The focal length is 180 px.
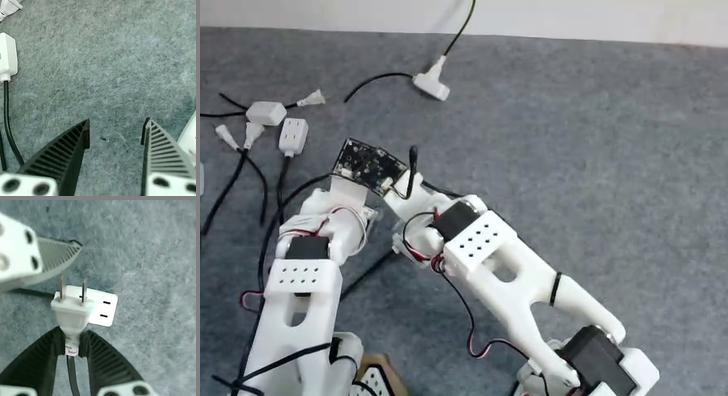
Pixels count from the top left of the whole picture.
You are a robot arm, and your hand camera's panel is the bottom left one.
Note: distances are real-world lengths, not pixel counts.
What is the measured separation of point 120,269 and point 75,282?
49mm

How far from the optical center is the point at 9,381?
0.08 metres

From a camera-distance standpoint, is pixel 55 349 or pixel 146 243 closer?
pixel 55 349

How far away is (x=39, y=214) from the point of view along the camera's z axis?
0.18m

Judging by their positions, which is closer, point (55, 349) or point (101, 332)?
point (55, 349)

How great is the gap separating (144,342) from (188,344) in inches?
1.87

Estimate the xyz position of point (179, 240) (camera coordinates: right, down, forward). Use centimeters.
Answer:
(8.6, -6.1, 20.1)

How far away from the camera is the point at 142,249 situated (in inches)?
7.75

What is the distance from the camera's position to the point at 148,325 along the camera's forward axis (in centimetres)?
19.7

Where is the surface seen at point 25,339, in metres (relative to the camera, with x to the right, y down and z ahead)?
(-0.075, 0.042, 0.189)

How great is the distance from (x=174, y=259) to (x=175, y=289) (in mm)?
32

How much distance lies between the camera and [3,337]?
18.6 centimetres

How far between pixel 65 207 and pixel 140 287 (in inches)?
4.41

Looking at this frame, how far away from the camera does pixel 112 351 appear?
0.337 feet

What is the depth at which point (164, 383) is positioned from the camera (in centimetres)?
19.9

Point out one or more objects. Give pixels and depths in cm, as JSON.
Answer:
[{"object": "white moulded plug", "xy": [71, 312], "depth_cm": 11.1}, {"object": "bench", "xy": [174, 261], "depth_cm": 20.1}]

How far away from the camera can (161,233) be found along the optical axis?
0.20m
